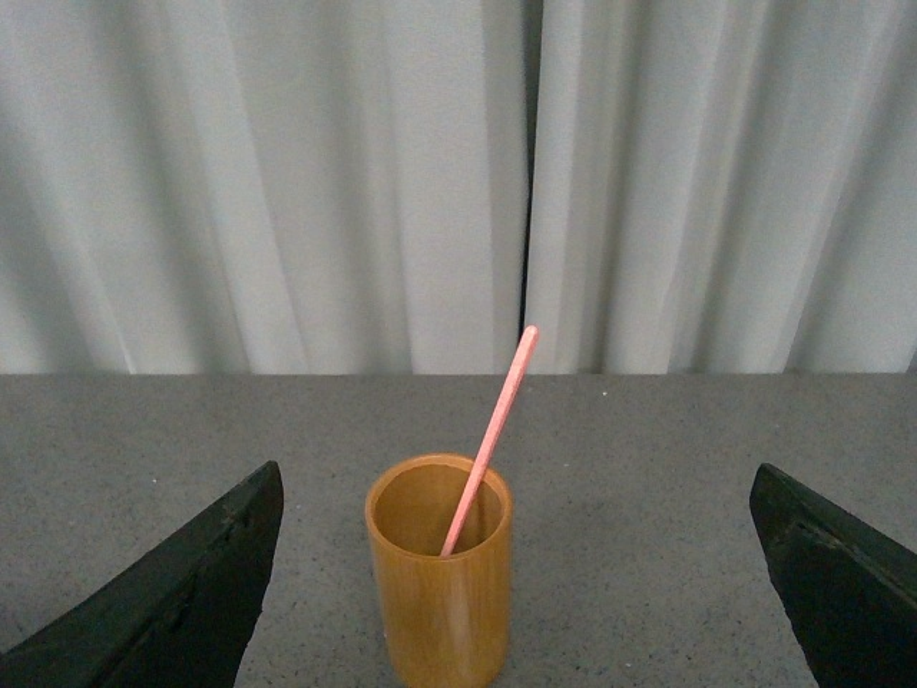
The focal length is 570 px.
wrist frame vert delta from the gripper axis to the holder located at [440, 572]: Down: 16.7 centimeters
lateral move to align with the holder: Left: 1.8 centimeters
the chopstick offset from the fingertips along pointing direction: 18.0 centimeters
axial distance tip to the holder: 11.4 centimeters
